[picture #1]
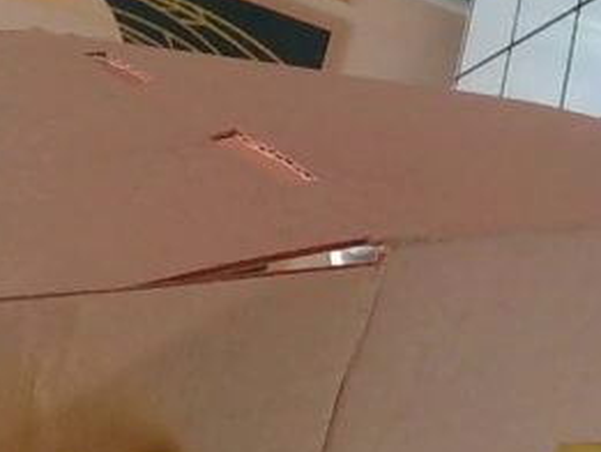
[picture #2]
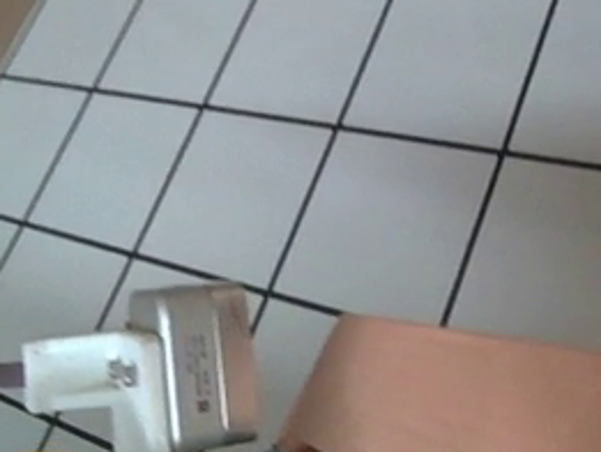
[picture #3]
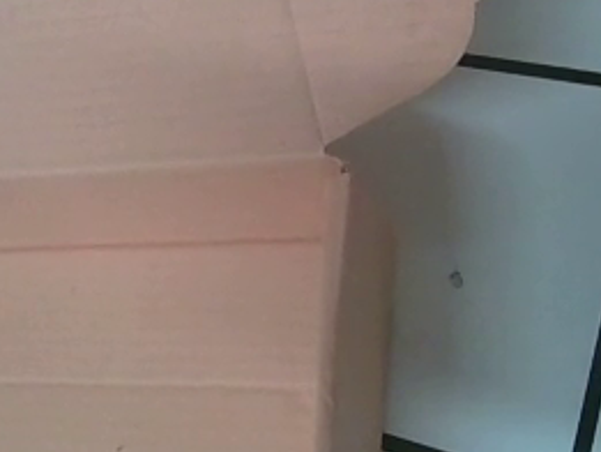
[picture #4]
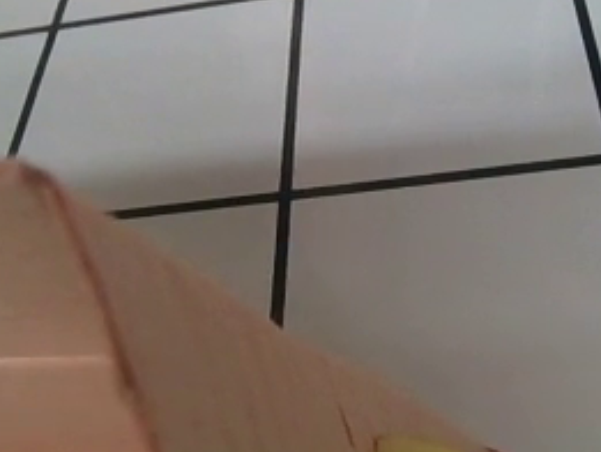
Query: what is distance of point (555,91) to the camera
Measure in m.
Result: about 0.281 metres
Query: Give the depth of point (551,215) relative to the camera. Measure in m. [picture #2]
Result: about 0.423 metres
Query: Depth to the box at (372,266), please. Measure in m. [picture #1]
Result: about 0.103 metres
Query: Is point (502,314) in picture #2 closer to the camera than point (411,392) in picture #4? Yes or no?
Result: no
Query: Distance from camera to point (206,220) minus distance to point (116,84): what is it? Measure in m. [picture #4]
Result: about -0.050 metres
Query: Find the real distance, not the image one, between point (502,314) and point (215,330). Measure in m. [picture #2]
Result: about 0.210 metres
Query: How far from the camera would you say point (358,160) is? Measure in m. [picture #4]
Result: about 0.282 metres
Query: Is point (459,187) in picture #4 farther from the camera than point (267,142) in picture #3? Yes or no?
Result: yes
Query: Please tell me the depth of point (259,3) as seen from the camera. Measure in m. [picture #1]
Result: about 0.866 metres
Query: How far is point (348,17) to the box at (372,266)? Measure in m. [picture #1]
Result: about 0.814 metres
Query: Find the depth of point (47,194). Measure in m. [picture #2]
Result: about 0.593 metres
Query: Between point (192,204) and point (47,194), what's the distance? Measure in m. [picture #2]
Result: about 0.118 metres
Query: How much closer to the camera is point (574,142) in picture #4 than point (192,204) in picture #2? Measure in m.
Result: 0.265 metres
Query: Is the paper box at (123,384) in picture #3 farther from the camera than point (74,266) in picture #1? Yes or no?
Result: yes
